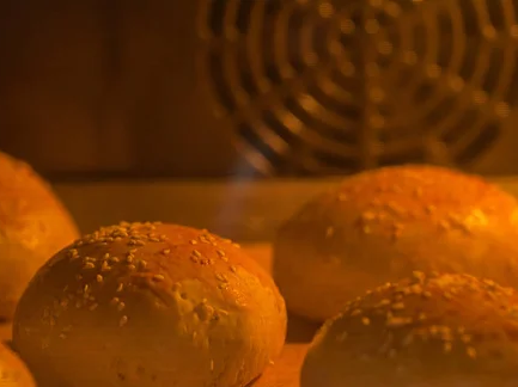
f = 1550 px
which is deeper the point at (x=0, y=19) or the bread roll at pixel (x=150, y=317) I think the point at (x=0, y=19).
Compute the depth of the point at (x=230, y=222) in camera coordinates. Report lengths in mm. It's about 775 millimeters away.
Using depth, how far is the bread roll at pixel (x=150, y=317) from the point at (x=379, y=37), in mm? approx 235 millimeters
